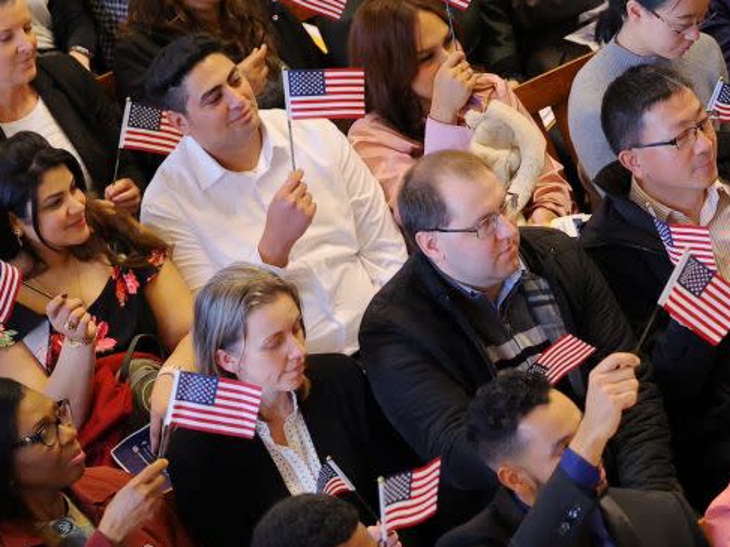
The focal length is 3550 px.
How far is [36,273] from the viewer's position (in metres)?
8.68

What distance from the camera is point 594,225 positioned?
8315 mm

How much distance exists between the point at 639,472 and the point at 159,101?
231 centimetres

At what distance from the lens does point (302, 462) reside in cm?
762

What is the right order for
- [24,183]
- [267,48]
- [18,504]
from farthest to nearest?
[267,48] > [24,183] > [18,504]

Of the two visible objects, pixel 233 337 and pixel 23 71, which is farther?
pixel 23 71

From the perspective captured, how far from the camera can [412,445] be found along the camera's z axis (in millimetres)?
7546

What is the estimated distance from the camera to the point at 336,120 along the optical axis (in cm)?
1018

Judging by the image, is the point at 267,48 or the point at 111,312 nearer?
the point at 111,312

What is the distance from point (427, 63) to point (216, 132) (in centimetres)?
72

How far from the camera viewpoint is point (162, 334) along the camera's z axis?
880 cm

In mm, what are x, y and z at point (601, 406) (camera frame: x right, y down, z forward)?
(417, 235, 6236)

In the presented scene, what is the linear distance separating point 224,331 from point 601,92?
6.61 ft

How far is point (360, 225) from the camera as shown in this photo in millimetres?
9125

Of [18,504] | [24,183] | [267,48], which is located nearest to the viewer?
[18,504]

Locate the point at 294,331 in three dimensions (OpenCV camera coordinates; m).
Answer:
(-0.15, 0.13, 7.64)

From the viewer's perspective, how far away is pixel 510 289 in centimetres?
777

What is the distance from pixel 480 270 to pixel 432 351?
206 mm

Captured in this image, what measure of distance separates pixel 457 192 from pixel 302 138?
5.10 ft

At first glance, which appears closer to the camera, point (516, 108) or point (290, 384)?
point (290, 384)

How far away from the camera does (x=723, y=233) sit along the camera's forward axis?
8.34 m

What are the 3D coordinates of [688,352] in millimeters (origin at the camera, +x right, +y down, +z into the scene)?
(713, 175, 7797)

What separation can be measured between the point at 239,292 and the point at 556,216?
197cm
